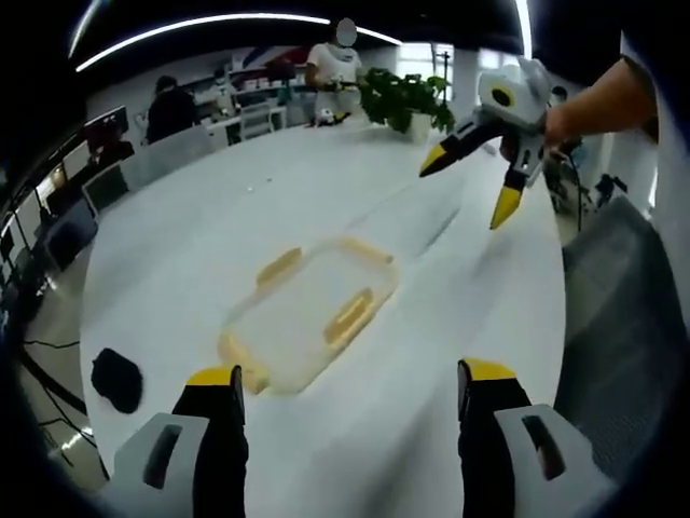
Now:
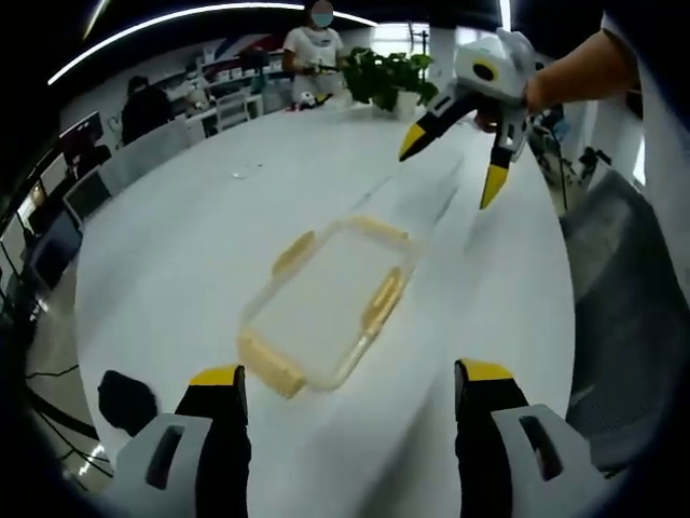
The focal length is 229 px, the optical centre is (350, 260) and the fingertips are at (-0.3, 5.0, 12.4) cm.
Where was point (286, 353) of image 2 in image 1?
[258, 356]
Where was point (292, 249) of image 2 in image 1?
[277, 264]
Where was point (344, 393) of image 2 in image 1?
[307, 397]
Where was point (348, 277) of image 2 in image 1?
[326, 294]
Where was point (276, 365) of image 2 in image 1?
[247, 365]
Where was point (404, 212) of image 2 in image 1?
[396, 235]
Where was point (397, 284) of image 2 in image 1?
[368, 304]
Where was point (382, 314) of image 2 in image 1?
[349, 331]
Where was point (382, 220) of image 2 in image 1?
[369, 243]
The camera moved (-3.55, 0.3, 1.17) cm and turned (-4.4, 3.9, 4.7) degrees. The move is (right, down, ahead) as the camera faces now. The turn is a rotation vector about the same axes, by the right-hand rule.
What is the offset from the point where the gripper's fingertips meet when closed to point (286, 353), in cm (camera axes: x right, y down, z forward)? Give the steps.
In image 1: (258, 356)
Lens distortion: too large to triangulate
Depth ≈ 17.0 cm
Right of the camera ≈ -5.2 cm
Down from the camera ≈ 7.6 cm
From the fingertips = (right, down, depth) - fingertips = (-5.2, 7.6, 17.0) - (-0.3, 5.0, 12.4) = (-4.9, 2.6, 4.6) cm
Between the fingers? no
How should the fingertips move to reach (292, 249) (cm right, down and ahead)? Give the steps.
In image 1: (277, 264)
Lens distortion: small
Without the rotation = (277, 264) rotated by (4.4, -3.9, -4.7) degrees = (259, 253)
Parallax in x = 259 - 292 = -33 px
Pixels from centre = 259 - 350 = -91 px
Depth = (focal length × move right - pixels from centre × move ahead) / parallax = (229 × (-3.55) - (-91) × 1.17) / (-33) = (-812.95 - (-106.47)) / (-33) = -706.48 / (-33) = 21.4 cm
Right of the camera = (x - centre x) × depth / focal length = (292 - 350) × 21.4 / 229 = -5.4 cm
Down from the camera = (y - centre y) × depth / focal length = (249 - 260) × 21.4 / 229 = -1.0 cm
From the fingertips = (right, down, depth) - fingertips = (-5.4, -1.0, 21.4) - (-0.3, 5.0, 12.4) = (-5.1, -6.0, 9.0) cm
Between the fingers? no
